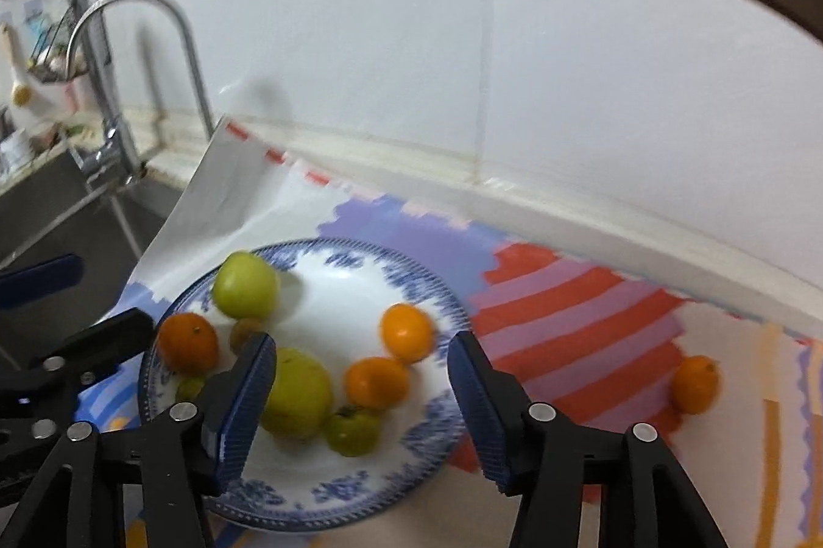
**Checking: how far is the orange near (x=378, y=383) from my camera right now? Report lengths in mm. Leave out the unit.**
190

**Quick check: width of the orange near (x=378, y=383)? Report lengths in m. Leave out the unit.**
0.035

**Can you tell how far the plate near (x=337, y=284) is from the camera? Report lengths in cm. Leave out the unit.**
27.8

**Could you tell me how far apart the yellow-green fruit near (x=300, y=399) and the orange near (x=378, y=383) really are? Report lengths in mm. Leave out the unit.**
44

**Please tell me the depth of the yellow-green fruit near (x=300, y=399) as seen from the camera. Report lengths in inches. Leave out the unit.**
6.7

